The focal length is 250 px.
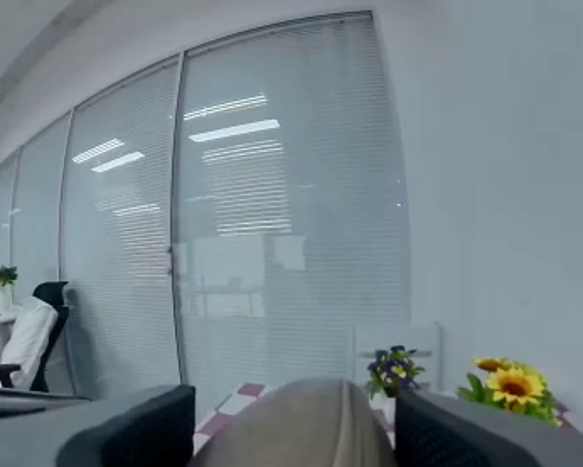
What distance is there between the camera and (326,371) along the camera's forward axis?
972 mm

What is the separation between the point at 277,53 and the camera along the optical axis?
120.2cm

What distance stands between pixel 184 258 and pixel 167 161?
20.94 inches

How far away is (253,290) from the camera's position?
1.09 metres

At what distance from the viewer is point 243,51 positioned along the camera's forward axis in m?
1.25

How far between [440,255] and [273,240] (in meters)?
0.68

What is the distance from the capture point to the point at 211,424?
0.43 meters

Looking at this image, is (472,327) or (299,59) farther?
(299,59)

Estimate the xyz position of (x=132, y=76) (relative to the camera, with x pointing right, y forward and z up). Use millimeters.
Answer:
(-1040, 1432, 1063)

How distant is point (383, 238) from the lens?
987 millimetres

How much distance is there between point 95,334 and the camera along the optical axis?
51.79 inches

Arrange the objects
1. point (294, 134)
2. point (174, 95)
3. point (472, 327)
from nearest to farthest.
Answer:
point (472, 327) < point (294, 134) < point (174, 95)

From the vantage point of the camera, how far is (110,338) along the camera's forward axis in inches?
50.35

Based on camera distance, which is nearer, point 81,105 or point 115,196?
point 115,196

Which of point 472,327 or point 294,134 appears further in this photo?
point 294,134

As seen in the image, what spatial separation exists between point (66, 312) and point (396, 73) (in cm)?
218.8

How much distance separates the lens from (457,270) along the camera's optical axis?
87.6cm

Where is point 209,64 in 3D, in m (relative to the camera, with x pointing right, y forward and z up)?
(-0.452, 1.294, 0.953)

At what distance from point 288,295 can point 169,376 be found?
0.81 metres

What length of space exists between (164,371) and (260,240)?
890 millimetres

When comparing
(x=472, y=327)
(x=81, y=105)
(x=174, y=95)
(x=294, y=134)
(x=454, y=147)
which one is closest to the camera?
(x=472, y=327)

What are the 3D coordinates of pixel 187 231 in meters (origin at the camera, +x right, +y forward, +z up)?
(-0.505, 1.201, 0.015)

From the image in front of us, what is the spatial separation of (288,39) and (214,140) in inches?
26.08
